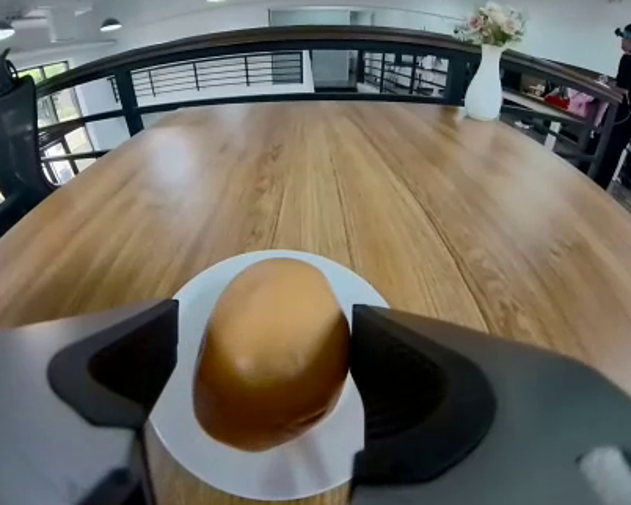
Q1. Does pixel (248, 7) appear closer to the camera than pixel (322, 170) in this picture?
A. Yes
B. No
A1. B.

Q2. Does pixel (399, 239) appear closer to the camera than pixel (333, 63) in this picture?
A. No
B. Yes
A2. B.

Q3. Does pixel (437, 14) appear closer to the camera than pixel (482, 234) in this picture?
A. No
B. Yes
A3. A.

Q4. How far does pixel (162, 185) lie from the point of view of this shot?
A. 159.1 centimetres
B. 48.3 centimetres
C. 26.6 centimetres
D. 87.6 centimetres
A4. C.

